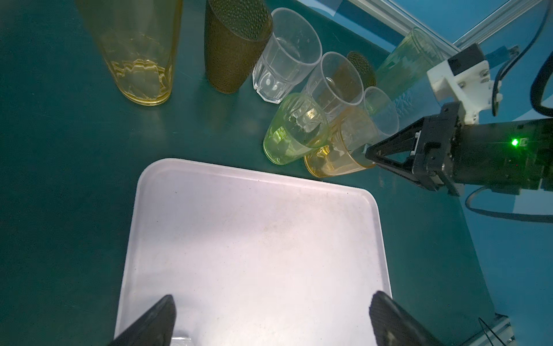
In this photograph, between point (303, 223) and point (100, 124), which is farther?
point (303, 223)

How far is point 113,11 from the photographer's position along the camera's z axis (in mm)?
137

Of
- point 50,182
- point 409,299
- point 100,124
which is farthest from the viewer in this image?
point 409,299

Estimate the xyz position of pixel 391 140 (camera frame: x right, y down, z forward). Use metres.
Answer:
(0.147, -0.057, 0.240)

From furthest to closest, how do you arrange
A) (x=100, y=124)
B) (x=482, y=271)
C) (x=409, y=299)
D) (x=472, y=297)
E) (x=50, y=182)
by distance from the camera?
(x=482, y=271) → (x=472, y=297) → (x=409, y=299) → (x=100, y=124) → (x=50, y=182)

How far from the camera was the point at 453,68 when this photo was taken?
20.6 centimetres

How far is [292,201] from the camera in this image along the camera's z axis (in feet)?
0.968

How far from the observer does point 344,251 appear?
317 mm

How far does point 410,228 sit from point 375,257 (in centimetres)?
13.9

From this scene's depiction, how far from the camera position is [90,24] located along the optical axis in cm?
15.0

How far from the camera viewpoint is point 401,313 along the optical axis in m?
0.076

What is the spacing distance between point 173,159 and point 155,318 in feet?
0.610

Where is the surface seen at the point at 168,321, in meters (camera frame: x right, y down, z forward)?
(-0.045, 0.052, 0.083)

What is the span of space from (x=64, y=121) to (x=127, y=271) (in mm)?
158

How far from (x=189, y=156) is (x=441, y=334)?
21.66 inches

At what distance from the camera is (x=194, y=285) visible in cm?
21.2

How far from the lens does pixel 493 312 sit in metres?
0.491

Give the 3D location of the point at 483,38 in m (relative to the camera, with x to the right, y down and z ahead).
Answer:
(0.616, -0.415, 0.569)

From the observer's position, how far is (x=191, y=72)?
0.275 m

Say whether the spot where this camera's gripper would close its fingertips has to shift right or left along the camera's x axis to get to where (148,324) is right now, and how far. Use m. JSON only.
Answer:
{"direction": "left", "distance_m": 0.046}

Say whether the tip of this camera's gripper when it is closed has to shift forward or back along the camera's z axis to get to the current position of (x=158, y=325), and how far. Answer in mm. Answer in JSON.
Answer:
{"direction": "back", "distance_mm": 18}

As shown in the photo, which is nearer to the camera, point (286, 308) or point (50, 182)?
point (50, 182)

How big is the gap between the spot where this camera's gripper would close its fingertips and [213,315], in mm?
156

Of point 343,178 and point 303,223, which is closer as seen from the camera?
point 303,223

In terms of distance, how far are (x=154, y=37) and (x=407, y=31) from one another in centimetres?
62.0

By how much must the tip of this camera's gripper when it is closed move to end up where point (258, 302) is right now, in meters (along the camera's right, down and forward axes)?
(-0.016, 0.078, 0.144)

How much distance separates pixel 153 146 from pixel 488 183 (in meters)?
0.341
